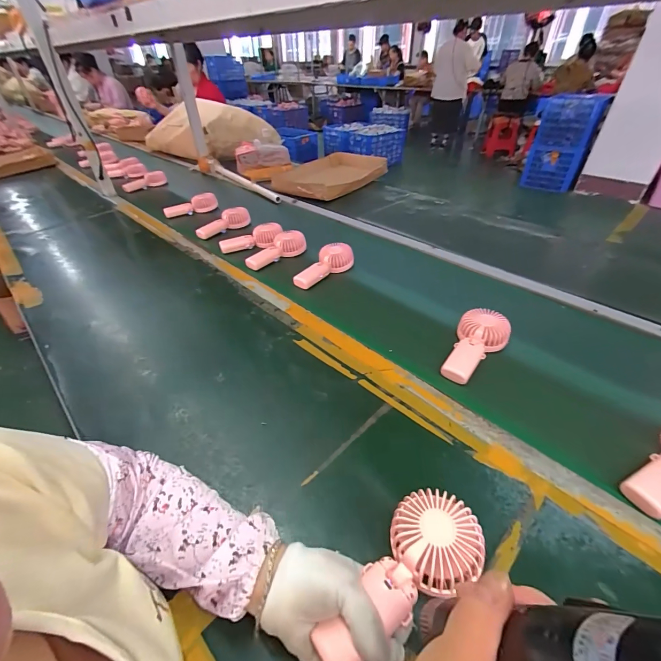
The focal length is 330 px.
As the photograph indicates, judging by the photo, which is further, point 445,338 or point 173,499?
point 445,338

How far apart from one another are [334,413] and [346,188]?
1012 millimetres

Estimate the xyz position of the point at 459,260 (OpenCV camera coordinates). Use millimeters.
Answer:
(339, -185, 860)

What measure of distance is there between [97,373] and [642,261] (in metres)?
1.295

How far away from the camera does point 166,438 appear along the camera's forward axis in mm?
463

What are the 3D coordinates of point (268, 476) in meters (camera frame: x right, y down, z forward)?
(-0.082, 0.192, 0.432)

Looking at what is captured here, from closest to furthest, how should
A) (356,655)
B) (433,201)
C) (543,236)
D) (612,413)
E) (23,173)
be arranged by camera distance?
(356,655), (612,413), (543,236), (433,201), (23,173)

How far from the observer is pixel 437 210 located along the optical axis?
1129 millimetres

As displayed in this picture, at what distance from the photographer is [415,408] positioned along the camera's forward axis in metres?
0.505

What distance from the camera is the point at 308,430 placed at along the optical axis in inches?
19.16

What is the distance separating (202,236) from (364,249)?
0.489 m

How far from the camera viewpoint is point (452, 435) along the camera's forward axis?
1.544 feet

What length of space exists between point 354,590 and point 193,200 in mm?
1198

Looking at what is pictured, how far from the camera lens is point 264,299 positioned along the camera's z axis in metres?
0.738

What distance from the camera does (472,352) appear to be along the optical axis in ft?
1.859

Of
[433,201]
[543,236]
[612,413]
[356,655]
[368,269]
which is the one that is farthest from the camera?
[433,201]

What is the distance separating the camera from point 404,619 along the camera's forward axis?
28.2 cm

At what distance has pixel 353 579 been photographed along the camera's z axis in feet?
0.920

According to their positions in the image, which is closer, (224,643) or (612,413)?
(224,643)

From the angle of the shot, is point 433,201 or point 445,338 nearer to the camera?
point 445,338

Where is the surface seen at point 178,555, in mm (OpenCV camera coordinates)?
(-145, 216, 314)

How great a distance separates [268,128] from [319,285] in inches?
51.15

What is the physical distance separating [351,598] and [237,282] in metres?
0.671
